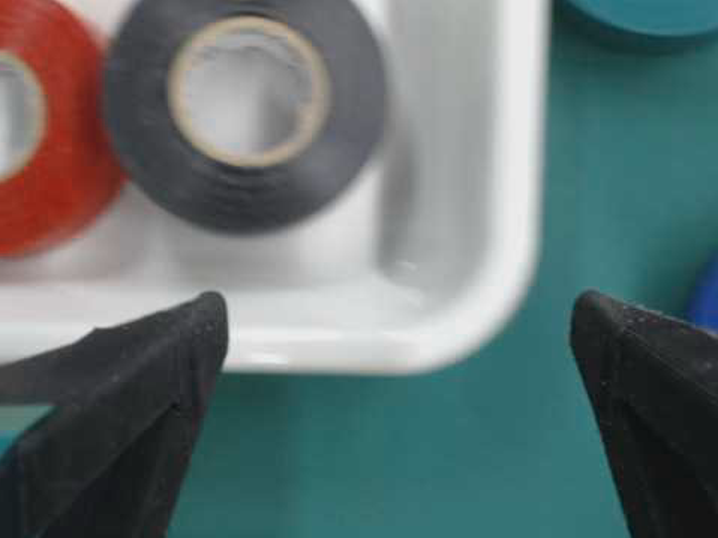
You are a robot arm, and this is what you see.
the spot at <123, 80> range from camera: 22.8 cm
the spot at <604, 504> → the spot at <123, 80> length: 16.0 cm
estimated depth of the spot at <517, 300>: 25.1 cm
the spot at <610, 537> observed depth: 24.4 cm
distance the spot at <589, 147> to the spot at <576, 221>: 2.0 cm
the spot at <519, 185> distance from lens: 21.2 cm
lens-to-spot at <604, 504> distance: 24.5 cm
